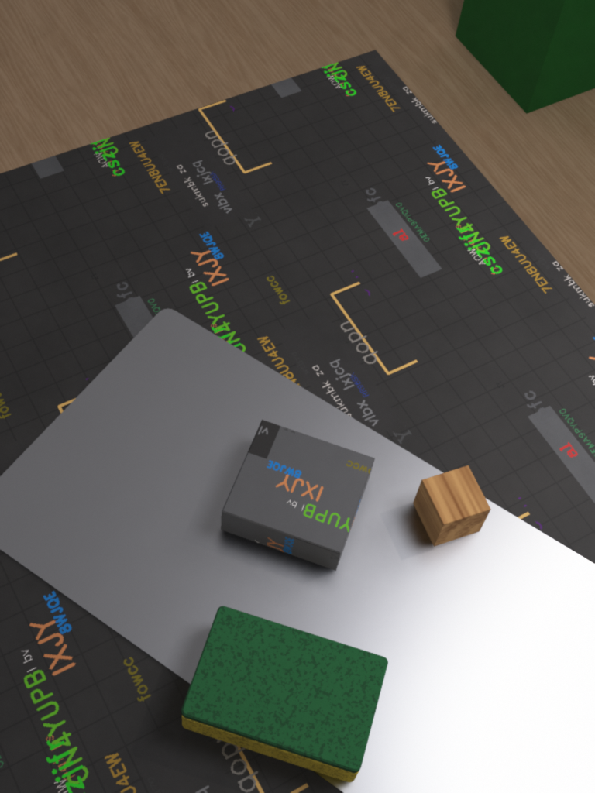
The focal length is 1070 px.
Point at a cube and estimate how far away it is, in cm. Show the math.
Location: (451, 506)
Edge pixels: (419, 516), (483, 494)
Apparent size = √((483 - 419)² + (516 - 494)²) = 68 px
Physical size ≈ 4.7 cm
Depth = focal length · physical size / apparent size = 1070 · 4.7 / 68 = 74.0 cm
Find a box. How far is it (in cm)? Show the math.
Location: (297, 494)
Edge pixels: (238, 472), (356, 514)
Apparent size = √((356 - 238)² + (514 - 472)²) = 125 px
Physical size ≈ 8.1 cm
Depth = focal length · physical size / apparent size = 1070 · 8.1 / 125 = 69.3 cm
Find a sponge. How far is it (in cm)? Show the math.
Location: (285, 694)
Edge pixels: (198, 664), (372, 721)
Apparent size = √((372 - 198)² + (721 - 664)²) = 183 px
Physical size ≈ 10.6 cm
Depth = focal length · physical size / apparent size = 1070 · 10.6 / 183 = 62.0 cm
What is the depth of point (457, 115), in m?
2.152
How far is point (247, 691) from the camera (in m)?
0.614
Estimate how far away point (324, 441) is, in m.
0.709
